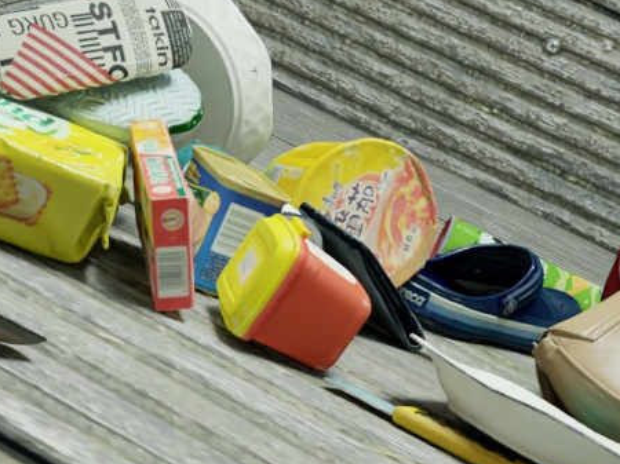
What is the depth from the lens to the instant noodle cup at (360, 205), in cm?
110.8
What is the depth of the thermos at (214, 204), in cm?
105.1
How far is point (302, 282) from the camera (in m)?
0.79
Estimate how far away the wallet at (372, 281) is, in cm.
99.9
